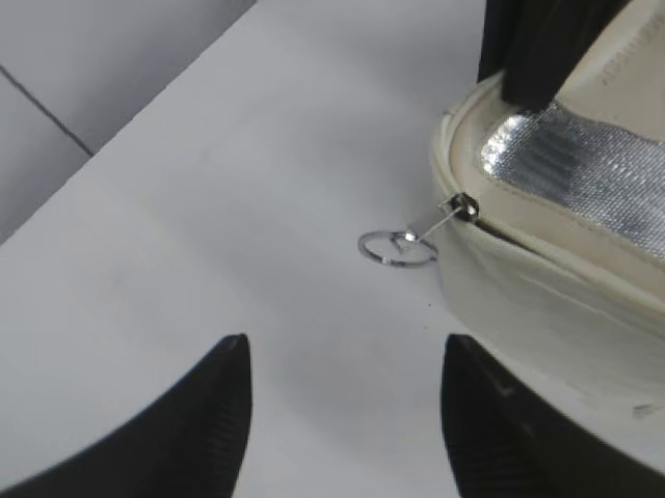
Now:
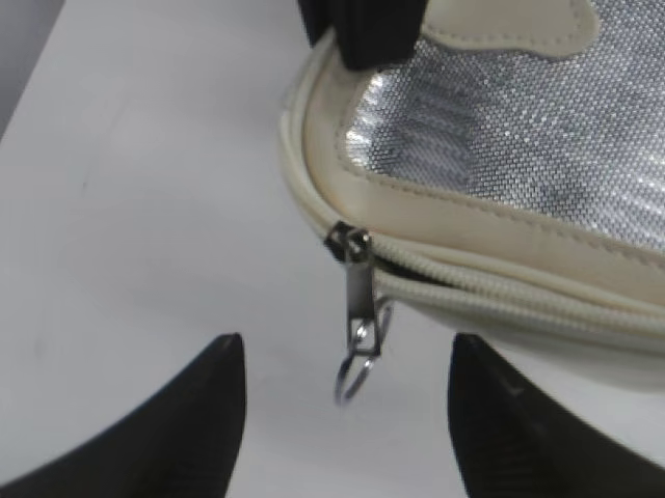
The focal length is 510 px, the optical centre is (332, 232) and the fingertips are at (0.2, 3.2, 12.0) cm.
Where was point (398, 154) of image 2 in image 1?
[515, 170]
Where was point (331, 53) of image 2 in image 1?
[495, 87]
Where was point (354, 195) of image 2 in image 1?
[475, 185]
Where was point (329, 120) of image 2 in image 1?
[476, 132]
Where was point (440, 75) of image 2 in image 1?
[559, 128]
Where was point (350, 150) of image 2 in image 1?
[482, 156]
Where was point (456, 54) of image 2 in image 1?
[575, 118]
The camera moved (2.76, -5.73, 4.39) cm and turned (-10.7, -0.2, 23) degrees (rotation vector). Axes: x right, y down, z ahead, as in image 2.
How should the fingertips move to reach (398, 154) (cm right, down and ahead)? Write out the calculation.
Same point in image 1: (515, 170)
Lens distortion: small
Corrected for the turn = (515, 170) rotated by (10.7, 0.2, -23) degrees = (467, 0)
Parallax in y = 0 - 154 = -154 px
Pixels from centre = 0 - 232 = -232 px
Depth = (focal length × move down - pixels from centre × move ahead) / parallax = (510 × (-5.73) - (-232) × 4.39) / (-154) = (-2922.3 - (-1018.48)) / (-154) = -1903.82 / (-154) = 12.4 cm
Right of the camera = (x - centre x) × depth / focal length = (398 - 332) × 12.4 / 510 = 1.6 cm
Down from the camera = (y - centre y) × depth / focal length = (154 - 232) × 12.4 / 510 = -1.9 cm
From the fingertips = (right, down, depth) - fingertips = (1.6, -1.9, 12.4) - (0.2, 3.2, 12.0) = (1.4, -5.1, 0.4) cm
Between the fingers? no
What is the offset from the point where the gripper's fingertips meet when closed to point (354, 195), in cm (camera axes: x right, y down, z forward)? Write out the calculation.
Same point in image 1: (475, 185)
Lens distortion: small
Corrected for the turn = (475, 185) rotated by (10.7, 0.2, -23) degrees = (433, 33)
Parallax in y = 33 - 195 = -162 px
Pixels from centre = 33 - 232 = -199 px
Depth = (focal length × move down - pixels from centre × move ahead) / parallax = (510 × (-5.73) - (-199) × 4.39) / (-162) = (-2922.3 - (-873.61)) / (-162) = -2048.69 / (-162) = 12.6 cm
Right of the camera = (x - centre x) × depth / focal length = (354 - 332) × 12.6 / 510 = 0.5 cm
Down from the camera = (y - centre y) × depth / focal length = (195 - 232) × 12.6 / 510 = -0.9 cm
From the fingertips = (right, down, depth) - fingertips = (0.5, -0.9, 12.6) - (0.2, 3.2, 12.0) = (0.3, -4.1, 0.6) cm
Between the fingers? no
